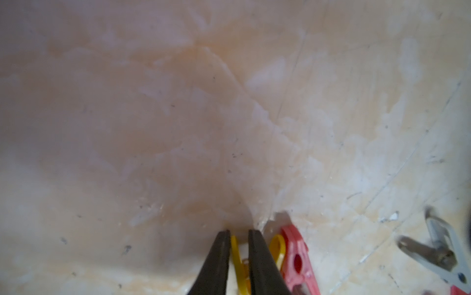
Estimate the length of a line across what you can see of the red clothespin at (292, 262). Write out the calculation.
Real size ~ 1.6 cm
Opposite edges: (282, 266), (308, 258)
Size in pixels = sqrt((308 - 282)**2 + (266 - 258)**2) = 27 px
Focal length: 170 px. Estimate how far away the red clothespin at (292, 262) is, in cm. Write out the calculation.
Depth = focal length * real size / size in pixels = 170 * 1.6 / 27 = 10.1 cm
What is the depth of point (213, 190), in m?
0.093
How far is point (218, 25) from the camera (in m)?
0.083
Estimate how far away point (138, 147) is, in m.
0.085
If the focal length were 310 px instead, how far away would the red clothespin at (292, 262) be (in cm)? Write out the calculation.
Depth = focal length * real size / size in pixels = 310 * 1.6 / 27 = 18.4 cm
